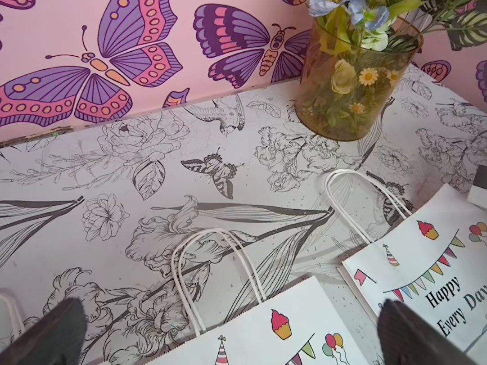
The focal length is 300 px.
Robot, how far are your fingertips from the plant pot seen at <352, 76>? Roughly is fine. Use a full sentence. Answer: The gap between the jaw tips and the plant pot seen at <352, 76> is about 16 inches.
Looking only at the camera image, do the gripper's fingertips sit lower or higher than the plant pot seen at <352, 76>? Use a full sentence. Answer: The gripper's fingertips are lower in the camera image.
